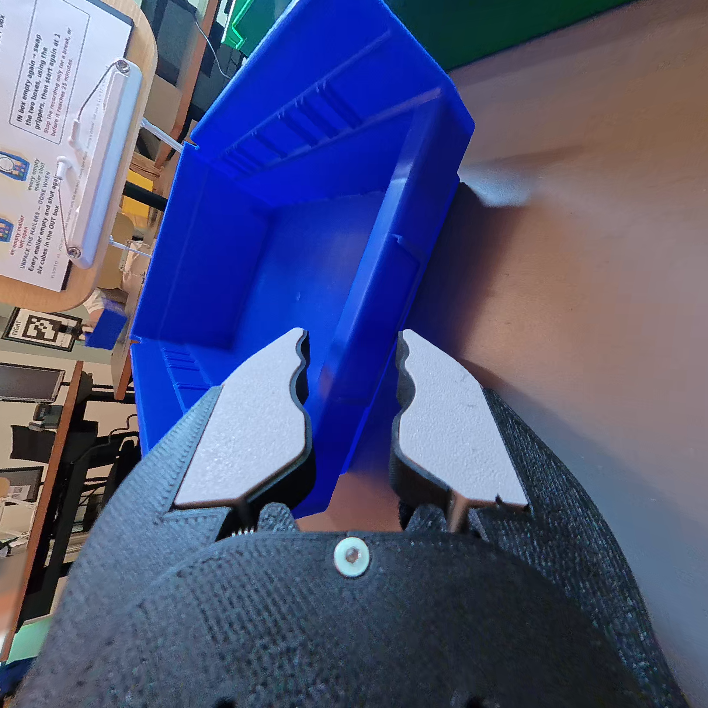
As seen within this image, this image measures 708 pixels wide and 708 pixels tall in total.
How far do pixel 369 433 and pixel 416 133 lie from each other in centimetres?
15.4

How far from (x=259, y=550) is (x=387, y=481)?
0.125 metres

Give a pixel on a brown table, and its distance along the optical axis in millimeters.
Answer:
(574,268), 119 millimeters

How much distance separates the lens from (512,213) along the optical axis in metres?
0.142

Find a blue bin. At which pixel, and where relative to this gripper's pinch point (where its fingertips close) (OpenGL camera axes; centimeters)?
[298,237], offset (-5.3, 10.4, -14.4)

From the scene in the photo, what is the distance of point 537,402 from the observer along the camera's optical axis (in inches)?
4.67

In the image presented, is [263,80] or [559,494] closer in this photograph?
[559,494]

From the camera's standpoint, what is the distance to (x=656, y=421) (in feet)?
0.307

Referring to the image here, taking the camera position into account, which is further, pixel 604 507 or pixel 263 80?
pixel 263 80

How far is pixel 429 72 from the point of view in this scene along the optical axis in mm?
119

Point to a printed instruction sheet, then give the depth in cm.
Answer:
(49,126), 29.9 cm

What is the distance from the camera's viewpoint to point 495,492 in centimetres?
6.4

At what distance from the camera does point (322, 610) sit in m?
0.044

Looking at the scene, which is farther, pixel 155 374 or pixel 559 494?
pixel 155 374

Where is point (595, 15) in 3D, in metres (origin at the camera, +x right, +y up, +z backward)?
(0.107, 0.150, -0.131)

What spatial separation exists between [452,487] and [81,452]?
6.076ft

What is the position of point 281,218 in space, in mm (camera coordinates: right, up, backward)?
(-80, 150, -328)

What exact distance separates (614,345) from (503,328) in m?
0.039

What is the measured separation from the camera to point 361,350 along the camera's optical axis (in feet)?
0.451

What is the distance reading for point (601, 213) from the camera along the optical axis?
0.378 feet
